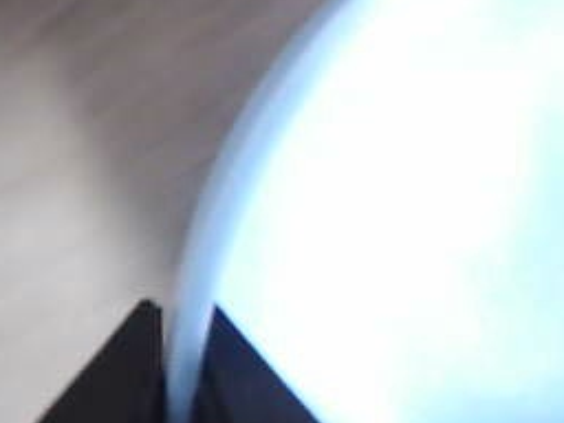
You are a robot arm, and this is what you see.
Ranking the bowl seen at (538, 243) and point (250, 192) by distance from the camera, which comes out farther?
A) point (250, 192) B) the bowl seen at (538, 243)
B
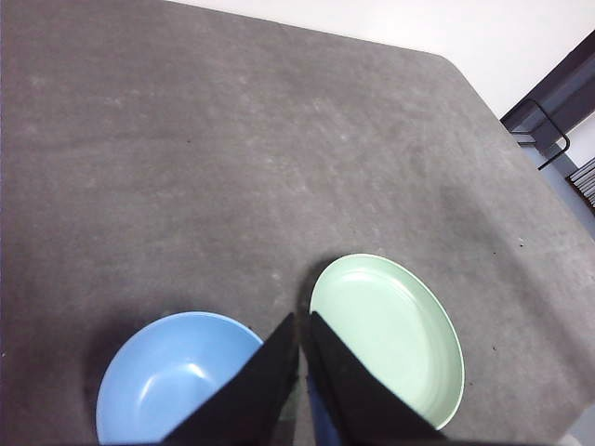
Ranking point (439, 138) and the blue bowl seen at (172, 373) by distance from the camera, which comes out farther?
A) the blue bowl seen at (172, 373) B) point (439, 138)
B
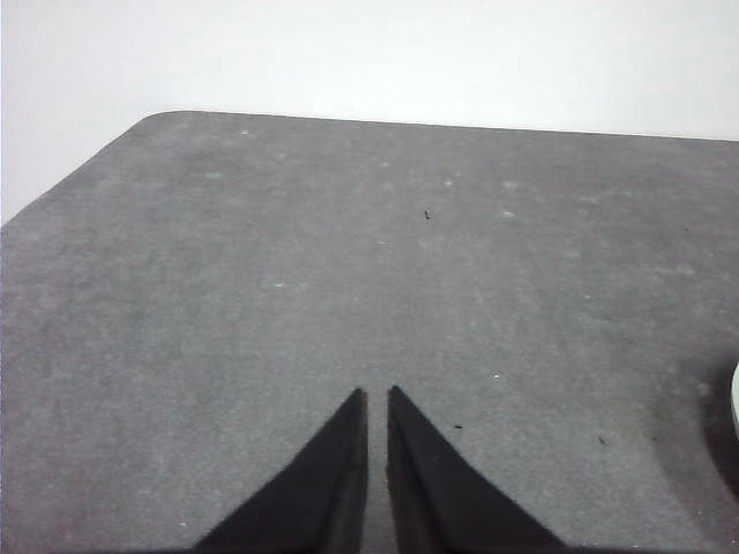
Ranking point (136, 502) and point (83, 287) by distance from the camera, which comes out farther?
A) point (83, 287) B) point (136, 502)
A
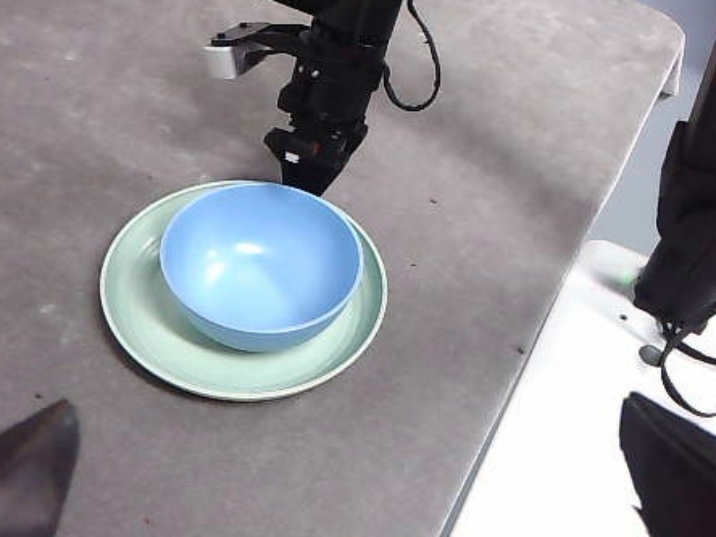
Ranking the blue bowl seen at (262, 265) and the desk seen at (20, 95) by distance from the camera, which comes out farther?
A) the blue bowl B) the desk
B
